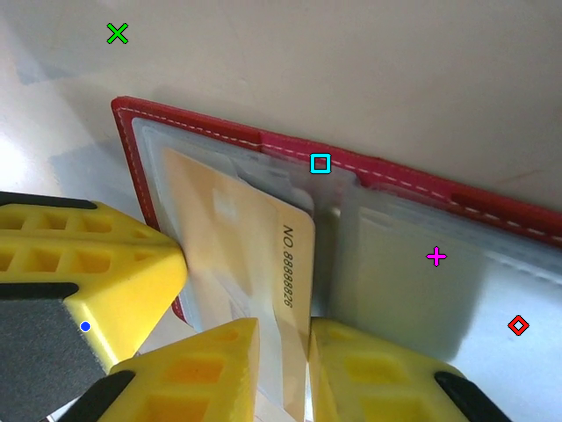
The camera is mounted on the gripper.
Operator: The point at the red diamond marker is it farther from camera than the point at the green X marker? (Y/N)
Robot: N
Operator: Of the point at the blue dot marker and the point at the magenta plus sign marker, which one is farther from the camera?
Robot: The point at the blue dot marker is farther.
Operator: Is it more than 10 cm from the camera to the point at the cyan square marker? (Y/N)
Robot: N
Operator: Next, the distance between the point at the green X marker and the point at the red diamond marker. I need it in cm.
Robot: Somewhere around 12.5 cm.
